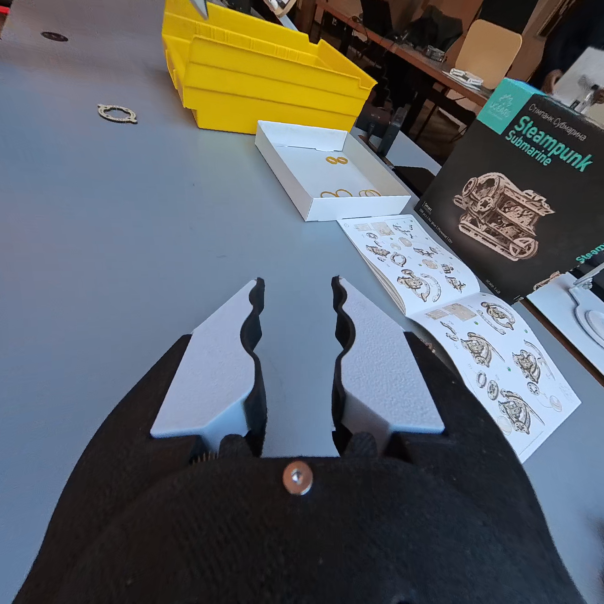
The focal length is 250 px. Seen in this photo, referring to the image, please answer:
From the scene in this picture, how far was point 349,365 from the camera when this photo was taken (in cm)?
8.0

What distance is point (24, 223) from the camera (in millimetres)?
209

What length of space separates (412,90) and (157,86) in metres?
2.292

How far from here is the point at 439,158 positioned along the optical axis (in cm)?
302.1

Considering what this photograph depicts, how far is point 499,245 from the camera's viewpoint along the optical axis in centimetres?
31.6

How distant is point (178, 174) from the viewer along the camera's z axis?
30.0 centimetres

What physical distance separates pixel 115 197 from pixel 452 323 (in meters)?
0.363

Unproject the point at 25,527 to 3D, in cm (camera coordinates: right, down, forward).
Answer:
(-12.9, 10.5, 11.8)

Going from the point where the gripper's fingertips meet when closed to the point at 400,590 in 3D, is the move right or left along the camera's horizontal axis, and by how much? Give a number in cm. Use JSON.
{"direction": "right", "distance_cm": 1.6}

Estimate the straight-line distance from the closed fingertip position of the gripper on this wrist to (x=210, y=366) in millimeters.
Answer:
85

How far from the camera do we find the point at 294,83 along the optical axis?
1.201 feet

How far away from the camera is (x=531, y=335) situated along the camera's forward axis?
0.938 ft

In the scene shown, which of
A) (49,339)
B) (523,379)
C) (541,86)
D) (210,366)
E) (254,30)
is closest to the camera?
(210,366)

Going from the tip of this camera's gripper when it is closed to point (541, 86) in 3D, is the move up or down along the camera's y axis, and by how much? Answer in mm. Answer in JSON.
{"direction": "up", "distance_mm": 1373}

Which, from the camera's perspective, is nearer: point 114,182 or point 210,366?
point 210,366

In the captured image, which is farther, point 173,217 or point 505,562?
point 173,217

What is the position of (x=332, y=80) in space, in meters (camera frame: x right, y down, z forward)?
(0.046, -0.333, 0.380)

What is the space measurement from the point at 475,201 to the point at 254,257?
0.295 meters

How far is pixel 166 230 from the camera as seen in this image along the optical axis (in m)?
0.246

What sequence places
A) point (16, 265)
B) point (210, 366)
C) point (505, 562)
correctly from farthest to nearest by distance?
point (16, 265)
point (210, 366)
point (505, 562)

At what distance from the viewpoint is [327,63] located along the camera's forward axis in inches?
19.32

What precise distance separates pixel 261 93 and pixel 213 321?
402mm

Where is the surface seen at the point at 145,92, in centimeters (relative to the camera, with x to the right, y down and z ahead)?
(-24.4, -32.7, 39.5)

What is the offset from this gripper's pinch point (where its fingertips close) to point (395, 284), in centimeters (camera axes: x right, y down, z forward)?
(10.3, -0.6, 12.2)

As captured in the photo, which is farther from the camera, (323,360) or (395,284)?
(395,284)

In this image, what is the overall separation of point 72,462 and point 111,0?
102.8cm

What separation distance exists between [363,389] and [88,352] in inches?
7.28
